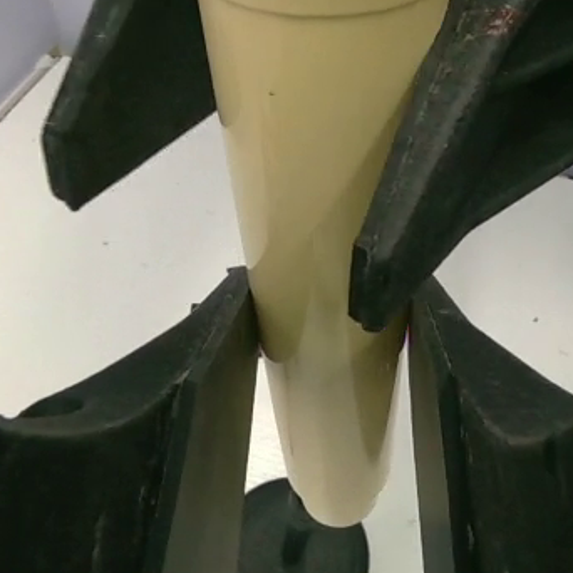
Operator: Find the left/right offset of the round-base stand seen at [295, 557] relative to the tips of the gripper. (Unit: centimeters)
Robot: 4.3 centimeters left
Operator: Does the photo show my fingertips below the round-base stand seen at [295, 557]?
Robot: No
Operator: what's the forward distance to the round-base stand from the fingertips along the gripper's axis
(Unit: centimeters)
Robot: About 2.5 centimeters
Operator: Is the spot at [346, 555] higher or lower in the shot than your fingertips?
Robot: Lower
